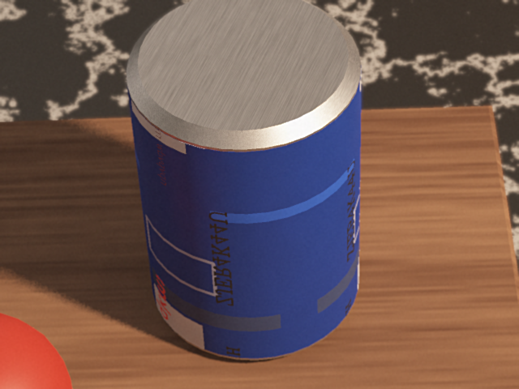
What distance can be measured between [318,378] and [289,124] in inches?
4.35

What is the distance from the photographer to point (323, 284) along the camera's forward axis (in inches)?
22.07

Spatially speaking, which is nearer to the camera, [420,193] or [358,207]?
[358,207]

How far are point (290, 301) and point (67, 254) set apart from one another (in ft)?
0.336

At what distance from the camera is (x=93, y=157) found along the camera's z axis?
65.3 cm

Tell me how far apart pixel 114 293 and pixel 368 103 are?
0.988 meters

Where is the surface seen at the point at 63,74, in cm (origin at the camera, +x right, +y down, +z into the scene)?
(-18.9, -11.6, 161.6)

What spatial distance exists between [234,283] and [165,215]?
32 mm

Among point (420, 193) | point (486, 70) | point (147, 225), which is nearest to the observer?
point (147, 225)

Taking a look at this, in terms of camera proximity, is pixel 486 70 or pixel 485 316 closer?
pixel 485 316

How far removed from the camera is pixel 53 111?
1581 mm

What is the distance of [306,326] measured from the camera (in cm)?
57.0

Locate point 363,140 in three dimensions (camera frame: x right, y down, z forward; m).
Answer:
(0.041, -0.021, 0.654)

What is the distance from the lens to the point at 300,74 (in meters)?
0.519

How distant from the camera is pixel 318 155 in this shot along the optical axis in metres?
0.515

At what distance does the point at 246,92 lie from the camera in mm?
514

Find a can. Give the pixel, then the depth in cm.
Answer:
(249, 172), 50.9 cm

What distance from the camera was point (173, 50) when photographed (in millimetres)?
528
